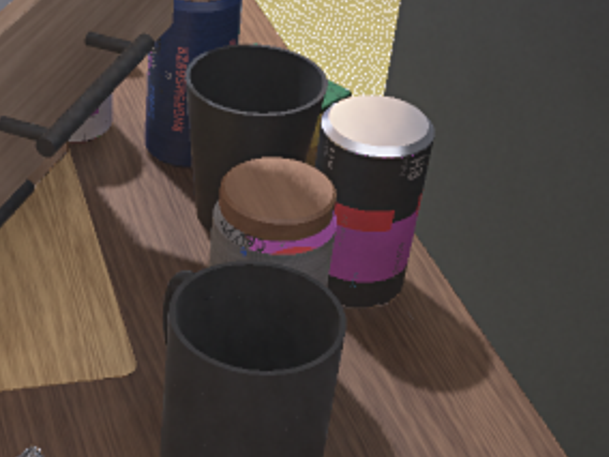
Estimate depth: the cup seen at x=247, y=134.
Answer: 82.7 centimeters
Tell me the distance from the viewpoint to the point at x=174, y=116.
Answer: 92.3 centimeters
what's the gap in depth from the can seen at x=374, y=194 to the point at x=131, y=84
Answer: 25.4 centimeters
